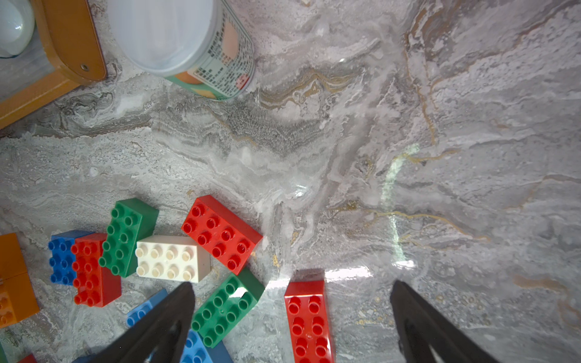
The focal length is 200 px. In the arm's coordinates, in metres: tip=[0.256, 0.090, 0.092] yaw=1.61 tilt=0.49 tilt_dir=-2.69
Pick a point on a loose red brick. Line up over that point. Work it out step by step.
Loose red brick: at (310, 320)
Spot straight below the gripper: (311, 239)
Gap right in the picture: about 0.002 m
Gap up in the picture: about -0.056 m
Picture right, in the arm's axes = (cos(yaw), sin(yaw)) = (cos(1.61), sin(1.61)) = (-0.039, 0.999)
Picture up, in the arm's axes = (-sin(yaw), cos(yaw)) = (-0.999, -0.039)
Move = gap right * picture right + gap up * picture up = 0.002 * (-0.039, 0.999) + (-0.056) * (-0.999, -0.039) = (0.056, 0.004) m
New position = tip + move = (0.256, 0.090) + (0.056, 0.004) = (0.312, 0.094) m
Length of the move = sqrt(0.056^2 + 0.004^2) = 0.056 m
Lined up before the move (within 0.02 m)? 0.056 >= 0.02, so no
